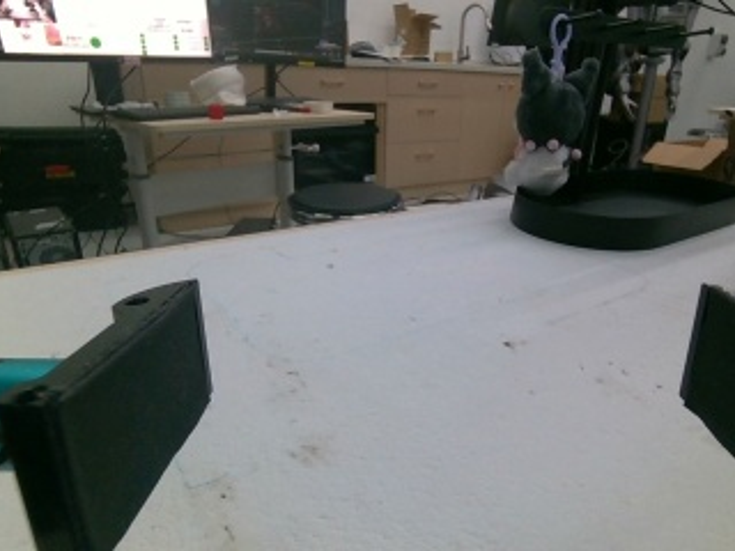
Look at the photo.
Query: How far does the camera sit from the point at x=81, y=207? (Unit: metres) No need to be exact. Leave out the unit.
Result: 2.4
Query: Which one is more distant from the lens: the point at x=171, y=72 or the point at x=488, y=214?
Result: point at x=171, y=72
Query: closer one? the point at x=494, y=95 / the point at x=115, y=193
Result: point at x=115, y=193
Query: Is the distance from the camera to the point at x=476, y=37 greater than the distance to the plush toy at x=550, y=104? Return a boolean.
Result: true
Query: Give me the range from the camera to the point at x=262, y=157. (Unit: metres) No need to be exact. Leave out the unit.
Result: 2.1
